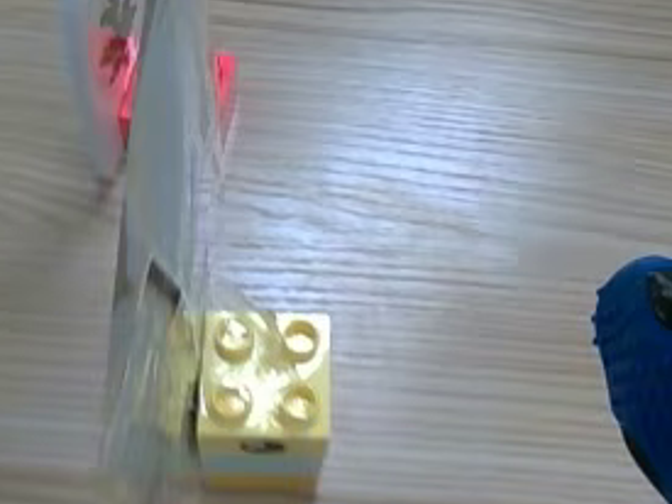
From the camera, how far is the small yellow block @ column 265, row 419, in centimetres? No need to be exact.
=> 24 centimetres
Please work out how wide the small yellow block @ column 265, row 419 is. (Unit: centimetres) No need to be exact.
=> 3 centimetres
